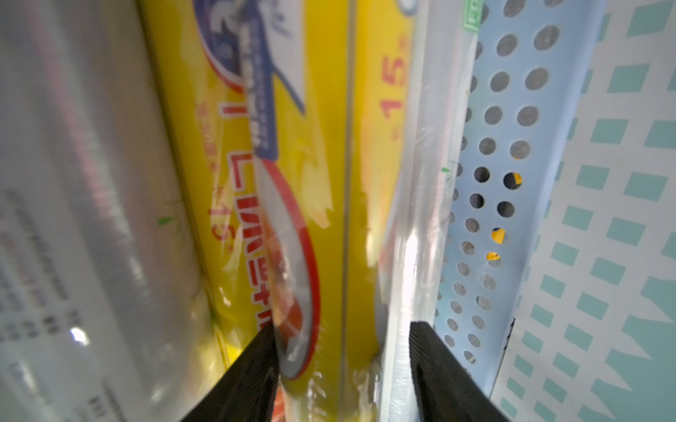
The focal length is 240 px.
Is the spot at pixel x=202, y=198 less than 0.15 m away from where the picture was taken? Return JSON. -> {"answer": true}
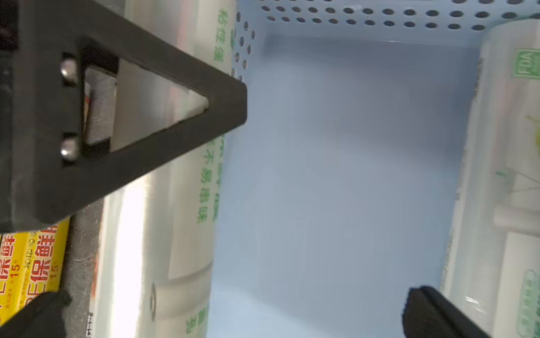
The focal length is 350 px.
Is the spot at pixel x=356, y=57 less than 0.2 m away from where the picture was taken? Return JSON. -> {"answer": false}
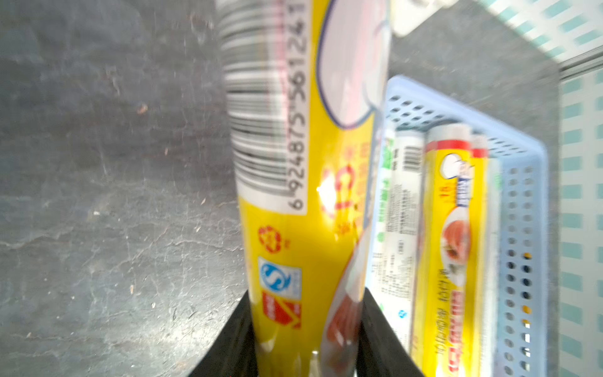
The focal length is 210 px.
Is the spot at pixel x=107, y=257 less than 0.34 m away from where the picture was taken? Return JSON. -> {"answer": true}
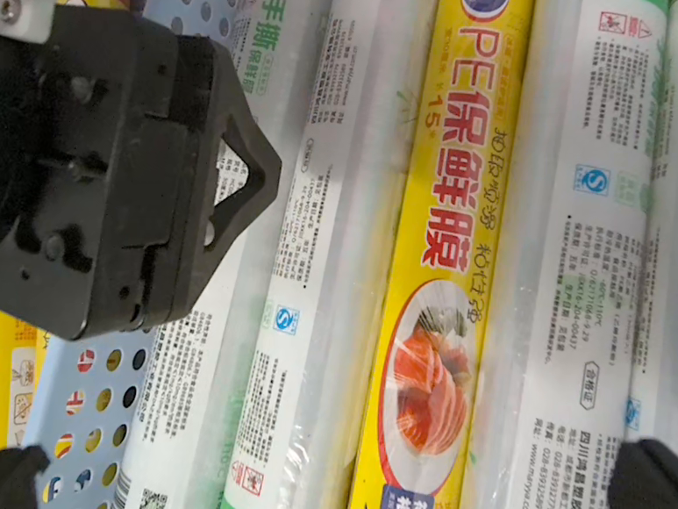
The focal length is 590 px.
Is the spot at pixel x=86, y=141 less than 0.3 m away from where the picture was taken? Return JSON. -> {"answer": true}
